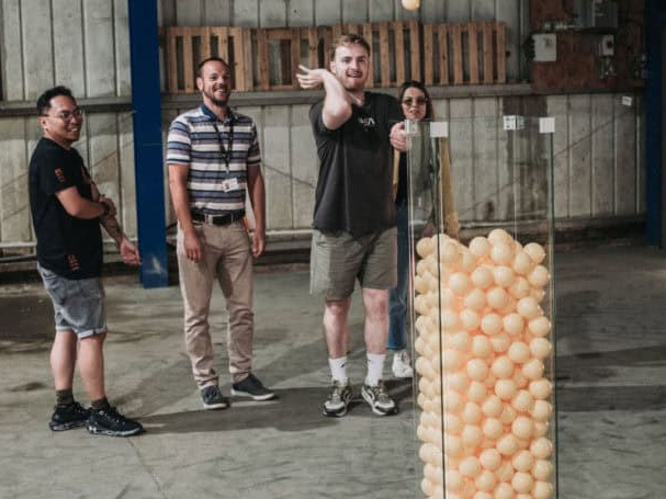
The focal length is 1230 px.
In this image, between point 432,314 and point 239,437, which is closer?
point 432,314

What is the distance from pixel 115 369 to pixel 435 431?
13.4 feet

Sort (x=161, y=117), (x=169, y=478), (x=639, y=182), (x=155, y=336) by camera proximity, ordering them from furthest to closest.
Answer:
1. (x=639, y=182)
2. (x=161, y=117)
3. (x=155, y=336)
4. (x=169, y=478)

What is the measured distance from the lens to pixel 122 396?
713cm

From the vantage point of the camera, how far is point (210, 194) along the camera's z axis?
658 centimetres

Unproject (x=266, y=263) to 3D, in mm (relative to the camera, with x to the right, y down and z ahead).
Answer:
(-651, 139, 11899)

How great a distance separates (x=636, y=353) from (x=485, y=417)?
4050mm

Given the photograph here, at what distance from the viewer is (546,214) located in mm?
4118

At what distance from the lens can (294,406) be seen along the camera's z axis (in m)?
6.76

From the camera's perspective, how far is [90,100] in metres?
11.3

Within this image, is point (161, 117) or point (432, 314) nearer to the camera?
point (432, 314)

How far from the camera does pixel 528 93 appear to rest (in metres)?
12.5

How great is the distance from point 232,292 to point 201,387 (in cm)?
56

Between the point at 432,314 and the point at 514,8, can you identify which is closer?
the point at 432,314

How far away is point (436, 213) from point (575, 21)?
906 centimetres

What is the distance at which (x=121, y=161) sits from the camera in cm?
1150

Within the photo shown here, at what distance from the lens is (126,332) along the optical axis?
29.5 feet

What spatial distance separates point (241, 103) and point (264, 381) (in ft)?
15.7

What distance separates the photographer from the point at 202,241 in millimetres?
6601

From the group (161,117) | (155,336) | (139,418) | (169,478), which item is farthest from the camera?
(161,117)

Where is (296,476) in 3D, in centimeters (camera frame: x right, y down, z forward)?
(-16, 102, 552)

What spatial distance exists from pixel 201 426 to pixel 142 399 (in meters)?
0.73

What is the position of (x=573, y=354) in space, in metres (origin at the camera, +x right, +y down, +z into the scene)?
(1.52, 0.67, 7.80)
